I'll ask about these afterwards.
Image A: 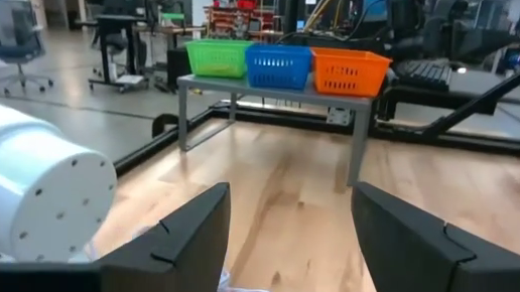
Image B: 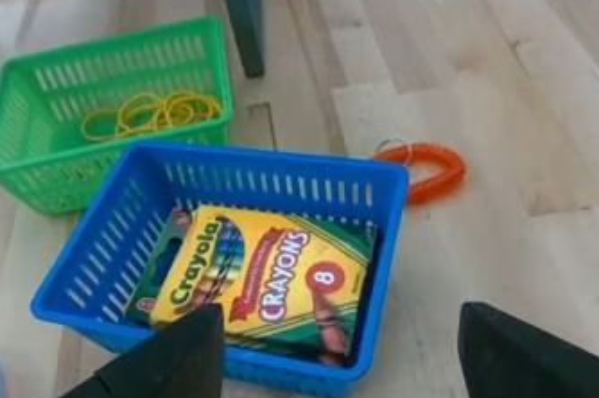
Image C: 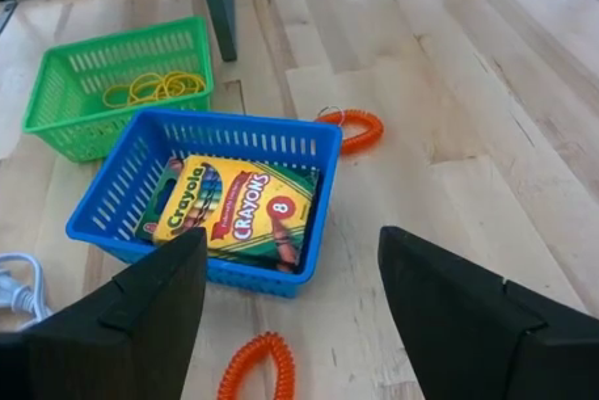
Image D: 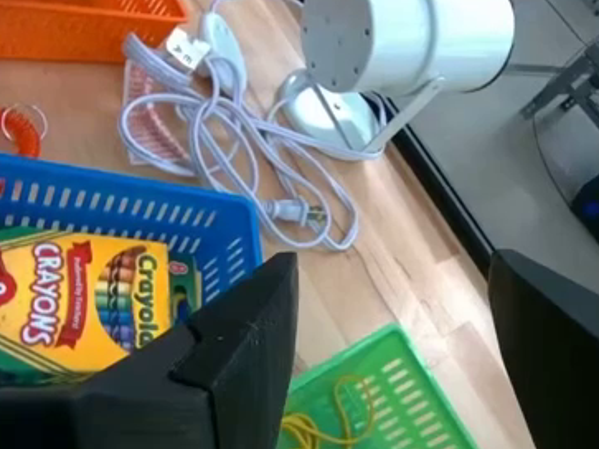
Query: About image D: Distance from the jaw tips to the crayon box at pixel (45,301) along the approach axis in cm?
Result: about 11 cm
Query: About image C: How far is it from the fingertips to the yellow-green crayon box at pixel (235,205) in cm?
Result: about 17 cm
